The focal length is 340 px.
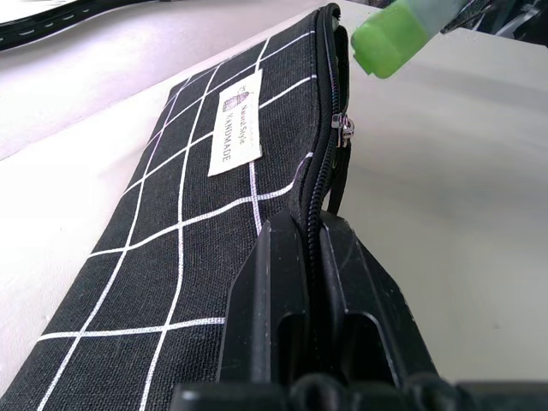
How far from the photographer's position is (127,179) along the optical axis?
18.9cm

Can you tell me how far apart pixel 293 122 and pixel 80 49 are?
0.27 meters

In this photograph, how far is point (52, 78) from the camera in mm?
257

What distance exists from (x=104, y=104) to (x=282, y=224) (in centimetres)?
22.1

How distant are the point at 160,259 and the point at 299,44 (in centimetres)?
11.1

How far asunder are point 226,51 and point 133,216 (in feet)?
0.77

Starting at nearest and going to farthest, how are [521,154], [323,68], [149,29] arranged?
[323,68] → [521,154] → [149,29]

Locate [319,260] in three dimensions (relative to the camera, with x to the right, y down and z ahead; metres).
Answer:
(0.010, 0.012, 0.074)

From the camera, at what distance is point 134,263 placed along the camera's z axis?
0.14m

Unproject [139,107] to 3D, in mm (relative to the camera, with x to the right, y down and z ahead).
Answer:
(-97, -73, 245)

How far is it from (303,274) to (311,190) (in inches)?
1.17

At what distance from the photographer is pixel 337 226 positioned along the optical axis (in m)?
0.08

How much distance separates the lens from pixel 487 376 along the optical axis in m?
0.14

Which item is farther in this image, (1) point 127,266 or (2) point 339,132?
(1) point 127,266

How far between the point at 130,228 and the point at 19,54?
0.758 feet

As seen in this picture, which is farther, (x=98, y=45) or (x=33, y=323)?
(x=98, y=45)

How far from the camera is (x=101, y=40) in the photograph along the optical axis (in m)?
0.31

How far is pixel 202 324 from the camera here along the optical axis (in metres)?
0.10

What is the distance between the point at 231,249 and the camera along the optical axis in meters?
0.11

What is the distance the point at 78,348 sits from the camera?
0.12 m

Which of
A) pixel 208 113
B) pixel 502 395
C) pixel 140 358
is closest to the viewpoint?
pixel 502 395

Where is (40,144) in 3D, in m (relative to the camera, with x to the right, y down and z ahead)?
(-0.143, -0.038, 0.204)

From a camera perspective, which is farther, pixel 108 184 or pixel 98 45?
pixel 98 45
